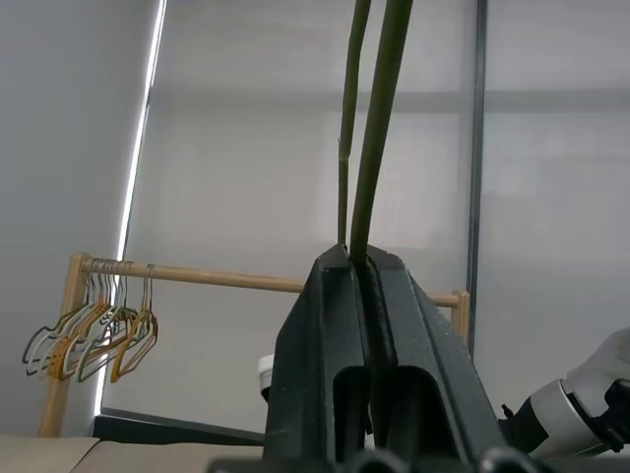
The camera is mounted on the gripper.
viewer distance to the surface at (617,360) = 319 millimeters
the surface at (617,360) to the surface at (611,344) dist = 14 millimeters
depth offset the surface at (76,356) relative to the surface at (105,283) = -138 millimeters
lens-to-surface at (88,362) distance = 623 millimeters
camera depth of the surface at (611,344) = 328 millimeters
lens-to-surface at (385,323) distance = 67 millimeters
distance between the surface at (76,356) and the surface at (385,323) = 689 millimeters
